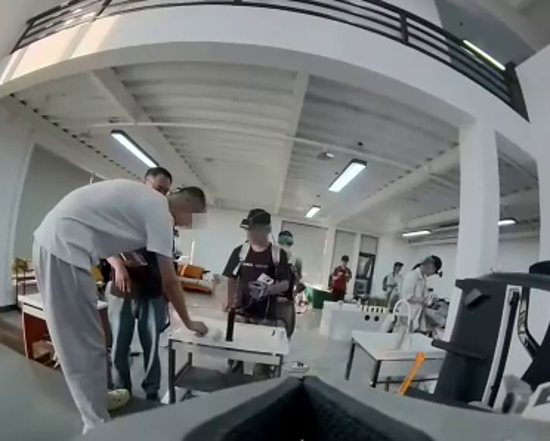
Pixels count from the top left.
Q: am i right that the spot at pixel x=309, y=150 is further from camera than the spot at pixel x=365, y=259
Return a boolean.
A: false
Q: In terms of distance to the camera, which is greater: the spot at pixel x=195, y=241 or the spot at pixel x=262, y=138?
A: spot at pixel x=195, y=241
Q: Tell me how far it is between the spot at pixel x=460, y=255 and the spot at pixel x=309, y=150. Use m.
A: 2.43
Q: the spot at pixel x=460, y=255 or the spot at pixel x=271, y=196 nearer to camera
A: spot at pixel x=460, y=255
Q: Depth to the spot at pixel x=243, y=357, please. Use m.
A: 1.06
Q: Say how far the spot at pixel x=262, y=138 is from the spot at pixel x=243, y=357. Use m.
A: 2.78
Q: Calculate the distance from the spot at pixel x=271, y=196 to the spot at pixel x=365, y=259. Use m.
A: 2.60
